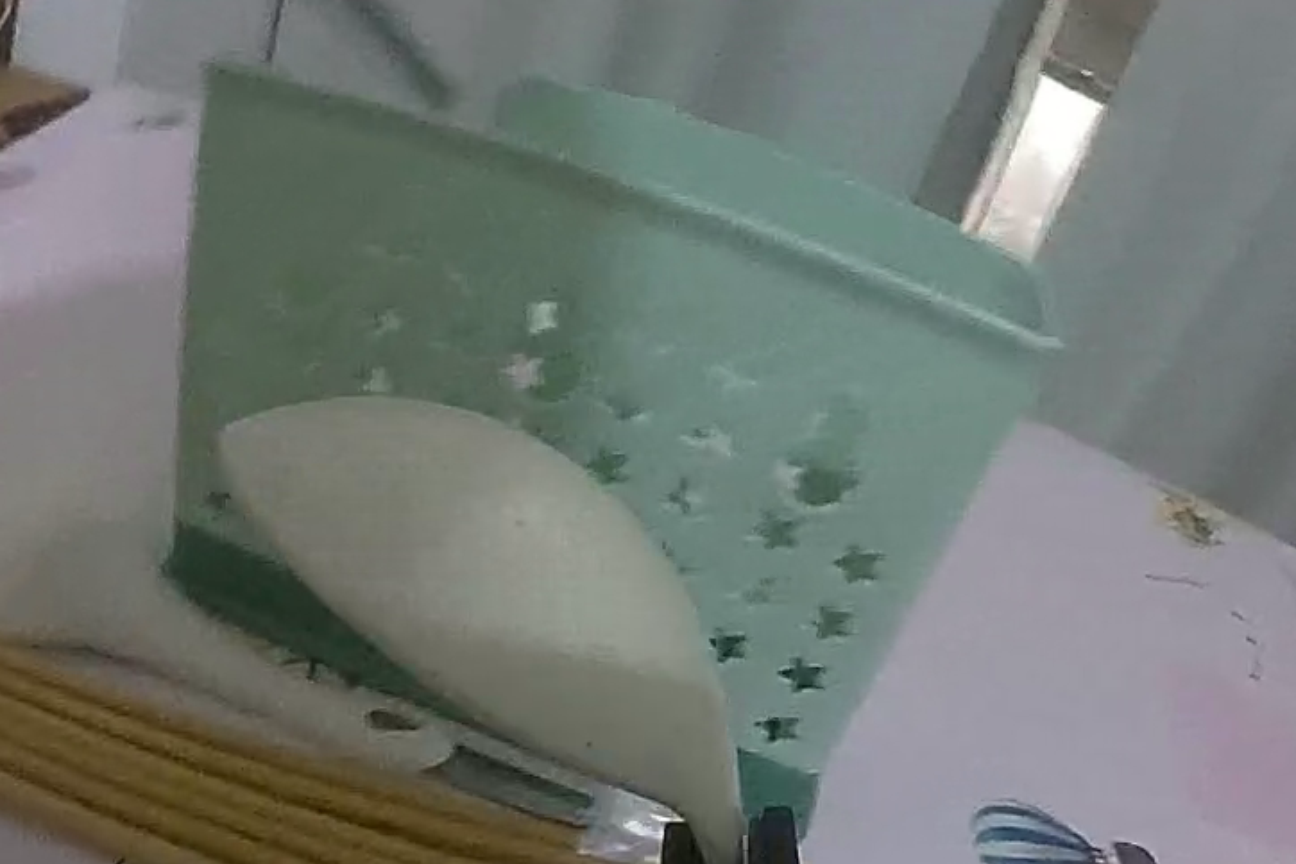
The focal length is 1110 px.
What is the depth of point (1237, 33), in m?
0.976
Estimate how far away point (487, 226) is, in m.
0.199
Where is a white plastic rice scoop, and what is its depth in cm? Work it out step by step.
Pixel: (464, 551)
Endpoints: (442, 698), (590, 476)
Size in pixels = sqrt((590 - 442)^2 + (698 - 476)^2) = 267 px
Physical size ≈ 2.6 cm
Depth = focal length * physical size / size in pixels = 1110 * 2.6 / 267 = 10.8 cm
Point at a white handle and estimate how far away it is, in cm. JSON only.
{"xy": [303, 686], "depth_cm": 25.4}
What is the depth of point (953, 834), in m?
0.295
